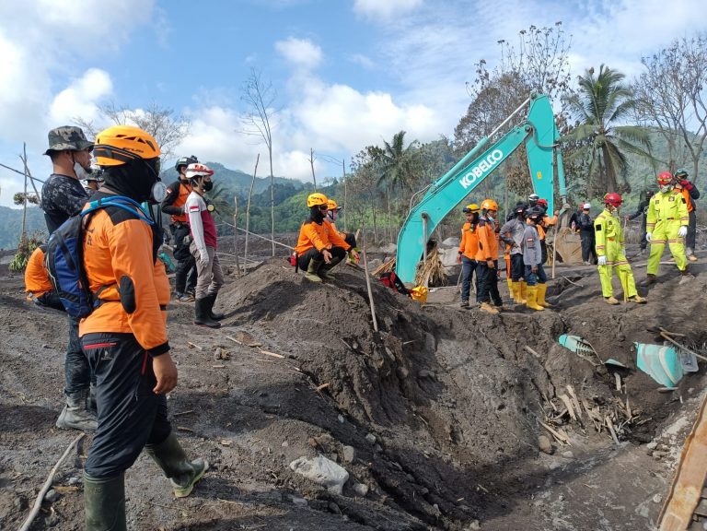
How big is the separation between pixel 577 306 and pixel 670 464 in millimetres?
3974

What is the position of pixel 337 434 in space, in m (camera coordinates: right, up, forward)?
(-0.14, -1.45, 4.37)

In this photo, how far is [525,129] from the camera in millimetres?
10773

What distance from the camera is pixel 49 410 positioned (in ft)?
12.3

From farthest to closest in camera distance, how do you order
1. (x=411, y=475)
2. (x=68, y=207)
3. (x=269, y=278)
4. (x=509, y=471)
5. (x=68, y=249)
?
(x=269, y=278) > (x=509, y=471) > (x=411, y=475) > (x=68, y=207) > (x=68, y=249)

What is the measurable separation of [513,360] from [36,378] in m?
6.26

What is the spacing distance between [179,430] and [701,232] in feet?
75.4

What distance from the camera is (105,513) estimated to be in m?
2.27

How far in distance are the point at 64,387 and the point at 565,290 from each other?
31.6 ft

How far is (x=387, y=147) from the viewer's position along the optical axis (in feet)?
118

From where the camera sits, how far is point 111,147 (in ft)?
8.04

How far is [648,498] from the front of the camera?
5.10m

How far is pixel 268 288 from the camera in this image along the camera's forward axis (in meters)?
7.21

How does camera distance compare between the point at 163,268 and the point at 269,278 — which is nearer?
the point at 163,268

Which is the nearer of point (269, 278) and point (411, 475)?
point (411, 475)

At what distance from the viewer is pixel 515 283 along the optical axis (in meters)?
9.78

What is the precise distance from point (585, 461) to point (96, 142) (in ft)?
19.7

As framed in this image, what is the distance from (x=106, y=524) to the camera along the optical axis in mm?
2273

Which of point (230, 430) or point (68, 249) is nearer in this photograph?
point (68, 249)

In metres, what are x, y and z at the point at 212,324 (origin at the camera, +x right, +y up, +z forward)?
(-1.71, -0.72, 6.17)

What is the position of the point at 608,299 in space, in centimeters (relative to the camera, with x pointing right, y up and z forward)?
(449, -59, 893)

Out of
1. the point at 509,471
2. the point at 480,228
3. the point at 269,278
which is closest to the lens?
the point at 509,471

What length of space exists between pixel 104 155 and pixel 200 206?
3.50 m
